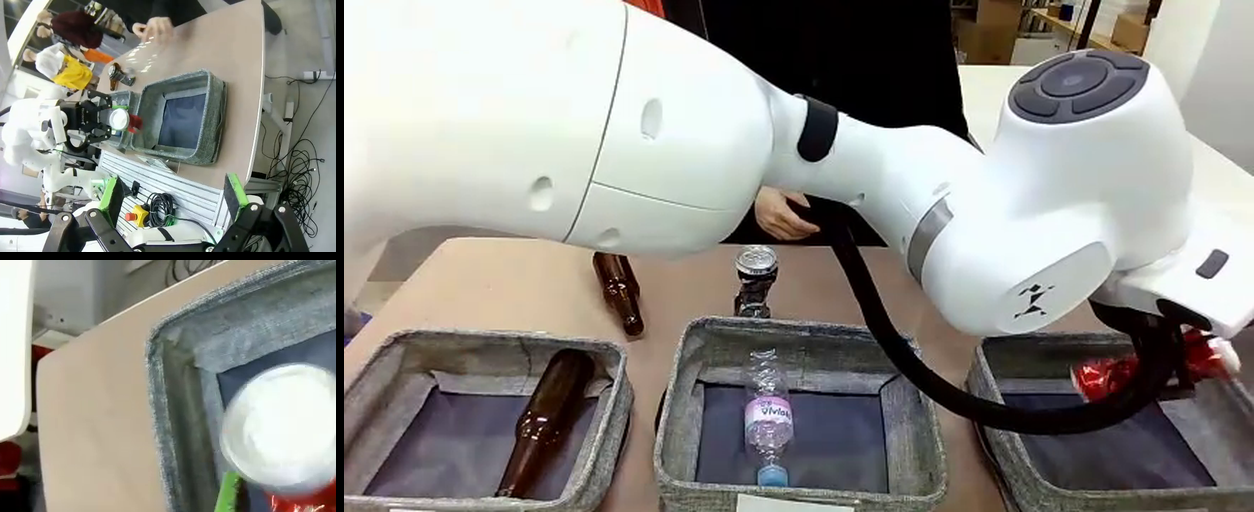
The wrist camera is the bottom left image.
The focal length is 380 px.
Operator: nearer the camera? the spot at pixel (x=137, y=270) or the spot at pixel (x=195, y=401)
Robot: the spot at pixel (x=195, y=401)
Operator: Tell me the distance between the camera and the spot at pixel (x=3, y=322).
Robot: 30.0 inches
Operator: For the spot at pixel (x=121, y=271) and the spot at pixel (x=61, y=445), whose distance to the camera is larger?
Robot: the spot at pixel (x=121, y=271)
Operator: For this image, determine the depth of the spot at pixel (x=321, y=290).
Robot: 12.1 inches
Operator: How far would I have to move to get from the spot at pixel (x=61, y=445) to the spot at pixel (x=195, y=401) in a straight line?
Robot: 10.0 inches
